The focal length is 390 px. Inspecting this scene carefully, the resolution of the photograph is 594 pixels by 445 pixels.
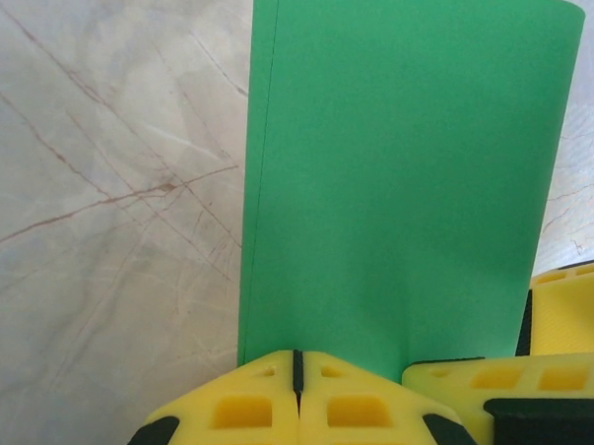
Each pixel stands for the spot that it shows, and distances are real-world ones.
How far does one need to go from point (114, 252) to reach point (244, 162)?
0.029 meters

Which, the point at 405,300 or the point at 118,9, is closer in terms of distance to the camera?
the point at 118,9

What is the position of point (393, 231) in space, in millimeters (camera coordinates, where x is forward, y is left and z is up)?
(101, -25, -2)

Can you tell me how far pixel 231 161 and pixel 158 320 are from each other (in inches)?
1.31

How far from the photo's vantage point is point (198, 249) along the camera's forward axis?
75 mm

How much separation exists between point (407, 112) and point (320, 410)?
6.9cm

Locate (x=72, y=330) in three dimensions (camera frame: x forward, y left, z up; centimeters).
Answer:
(6.4, 3.7, -1.8)

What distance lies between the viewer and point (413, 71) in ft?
0.301

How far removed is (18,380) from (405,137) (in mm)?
92

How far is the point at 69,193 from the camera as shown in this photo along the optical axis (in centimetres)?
6.0

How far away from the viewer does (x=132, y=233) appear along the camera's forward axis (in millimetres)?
67

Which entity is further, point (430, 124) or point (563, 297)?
point (563, 297)

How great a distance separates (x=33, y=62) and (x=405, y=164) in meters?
0.078

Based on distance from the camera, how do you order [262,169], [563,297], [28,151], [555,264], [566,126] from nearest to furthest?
[28,151] < [262,169] < [563,297] < [566,126] < [555,264]

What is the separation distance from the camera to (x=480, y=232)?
107 mm

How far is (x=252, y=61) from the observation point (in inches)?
2.92

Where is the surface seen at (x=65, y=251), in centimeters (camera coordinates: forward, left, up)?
(6.1, 3.7, -0.5)

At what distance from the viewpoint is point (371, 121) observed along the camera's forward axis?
3.55 inches

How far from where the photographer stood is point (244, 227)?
0.262ft

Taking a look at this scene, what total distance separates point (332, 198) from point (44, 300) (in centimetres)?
5.9

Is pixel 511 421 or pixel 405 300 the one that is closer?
pixel 511 421

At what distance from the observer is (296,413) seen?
0.062 m

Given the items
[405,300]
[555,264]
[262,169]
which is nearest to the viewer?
[262,169]
